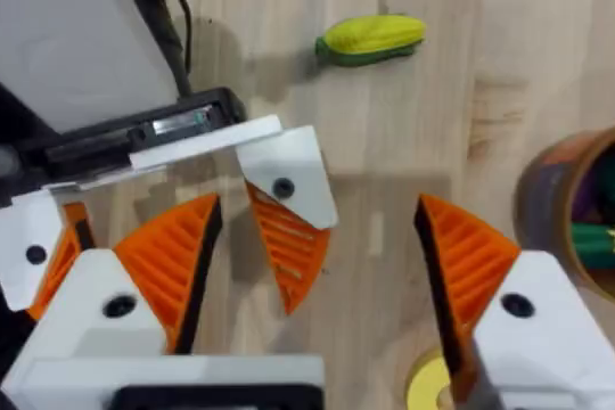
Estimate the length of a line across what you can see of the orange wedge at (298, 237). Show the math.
Real size ≈ 3.4 cm
Edges: (266, 249), (325, 229)
Apparent size = √((325 - 266)² + (249 - 229)²) = 62 px
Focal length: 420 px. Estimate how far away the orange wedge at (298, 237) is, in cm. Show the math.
Depth = focal length × real size / apparent size = 420 × 3.4 / 62 = 23.0 cm
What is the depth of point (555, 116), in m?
0.371
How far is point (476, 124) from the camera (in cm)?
37.4
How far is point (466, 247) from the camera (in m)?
0.149
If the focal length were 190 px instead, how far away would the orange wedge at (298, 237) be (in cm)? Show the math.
Depth = focal length × real size / apparent size = 190 × 3.4 / 62 = 10.4 cm
